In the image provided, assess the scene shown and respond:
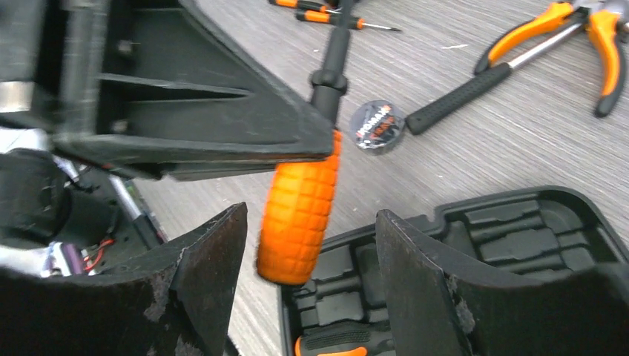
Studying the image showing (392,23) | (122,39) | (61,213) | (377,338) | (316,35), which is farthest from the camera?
(316,35)

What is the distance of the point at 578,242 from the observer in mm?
237

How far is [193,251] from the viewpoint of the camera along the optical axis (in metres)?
0.090

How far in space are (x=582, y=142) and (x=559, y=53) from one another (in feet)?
0.306

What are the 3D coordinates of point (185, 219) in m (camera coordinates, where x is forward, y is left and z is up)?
(0.375, 0.153, -0.048)

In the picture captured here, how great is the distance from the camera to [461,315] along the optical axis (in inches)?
2.48

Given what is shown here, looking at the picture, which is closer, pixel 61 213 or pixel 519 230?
pixel 519 230

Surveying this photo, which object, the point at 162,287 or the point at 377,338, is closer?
the point at 162,287

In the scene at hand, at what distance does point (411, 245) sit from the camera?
97mm

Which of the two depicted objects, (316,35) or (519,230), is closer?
(519,230)

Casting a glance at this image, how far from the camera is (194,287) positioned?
0.088m

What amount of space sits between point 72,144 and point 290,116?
69 mm

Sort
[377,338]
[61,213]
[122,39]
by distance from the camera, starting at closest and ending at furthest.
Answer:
[122,39], [377,338], [61,213]

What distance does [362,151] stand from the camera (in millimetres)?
332

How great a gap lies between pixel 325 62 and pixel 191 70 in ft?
0.170

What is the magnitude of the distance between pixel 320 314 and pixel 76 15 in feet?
0.811

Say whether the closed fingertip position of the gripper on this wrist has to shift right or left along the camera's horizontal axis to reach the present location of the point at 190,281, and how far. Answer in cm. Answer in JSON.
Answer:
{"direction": "left", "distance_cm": 3.0}

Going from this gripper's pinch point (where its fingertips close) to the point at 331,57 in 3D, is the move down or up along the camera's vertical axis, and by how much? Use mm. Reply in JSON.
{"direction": "up", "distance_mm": 66}

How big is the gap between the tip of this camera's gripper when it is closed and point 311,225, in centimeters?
2.9

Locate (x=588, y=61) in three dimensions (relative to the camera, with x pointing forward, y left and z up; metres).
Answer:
(0.288, -0.247, 0.106)

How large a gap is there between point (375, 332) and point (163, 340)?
0.677 ft

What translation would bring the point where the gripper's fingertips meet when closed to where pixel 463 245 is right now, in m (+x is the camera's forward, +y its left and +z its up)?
(0.108, -0.122, -0.037)

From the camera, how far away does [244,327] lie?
0.310 m

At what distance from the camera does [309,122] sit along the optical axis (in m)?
0.116

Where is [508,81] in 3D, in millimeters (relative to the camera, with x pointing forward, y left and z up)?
(307, -185, 94)

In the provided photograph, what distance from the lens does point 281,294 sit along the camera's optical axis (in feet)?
0.905

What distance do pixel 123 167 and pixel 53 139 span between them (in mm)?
26
